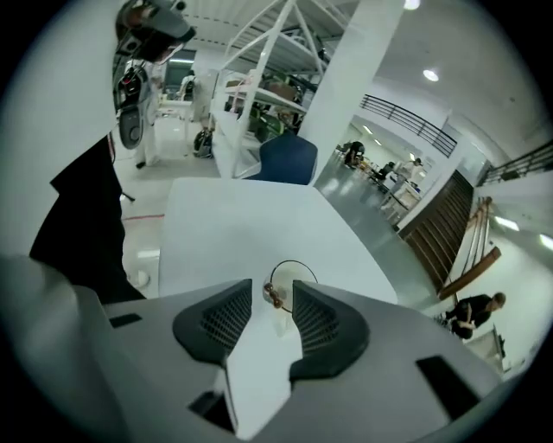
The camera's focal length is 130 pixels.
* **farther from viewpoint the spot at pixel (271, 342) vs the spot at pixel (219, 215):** the spot at pixel (219, 215)
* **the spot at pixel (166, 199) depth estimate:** 1.035 meters
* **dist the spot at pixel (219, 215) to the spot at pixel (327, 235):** 0.332 meters
